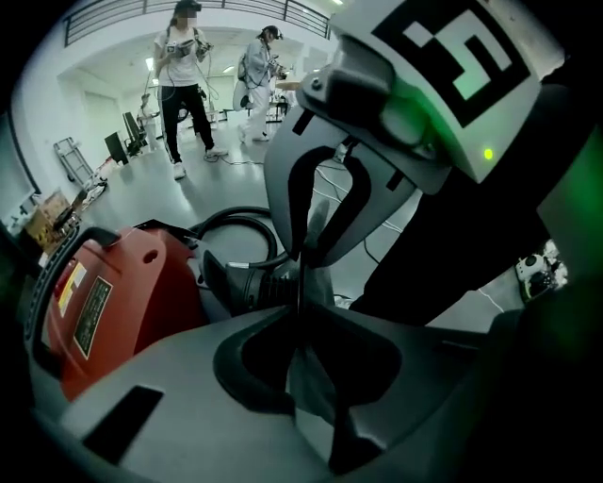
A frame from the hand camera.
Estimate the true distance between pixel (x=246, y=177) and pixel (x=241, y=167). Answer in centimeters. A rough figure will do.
24 cm
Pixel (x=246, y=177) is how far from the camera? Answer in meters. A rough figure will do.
1.05 m
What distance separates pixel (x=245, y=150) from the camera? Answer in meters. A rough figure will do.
1.52 m
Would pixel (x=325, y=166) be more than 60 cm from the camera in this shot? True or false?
true
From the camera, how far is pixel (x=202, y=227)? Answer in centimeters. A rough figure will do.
58 cm
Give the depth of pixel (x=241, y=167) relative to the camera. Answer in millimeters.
1176 mm
